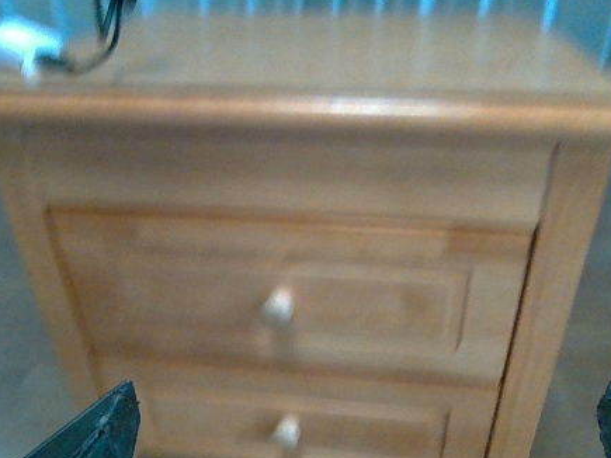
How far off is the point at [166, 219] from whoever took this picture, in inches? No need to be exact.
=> 17 in
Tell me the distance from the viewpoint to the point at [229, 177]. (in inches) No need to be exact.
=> 16 in
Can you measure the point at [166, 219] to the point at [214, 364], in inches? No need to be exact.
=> 6 in
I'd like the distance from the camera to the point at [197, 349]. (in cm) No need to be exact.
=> 49 cm
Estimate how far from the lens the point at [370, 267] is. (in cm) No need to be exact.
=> 42 cm
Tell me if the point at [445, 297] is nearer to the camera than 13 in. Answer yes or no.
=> no
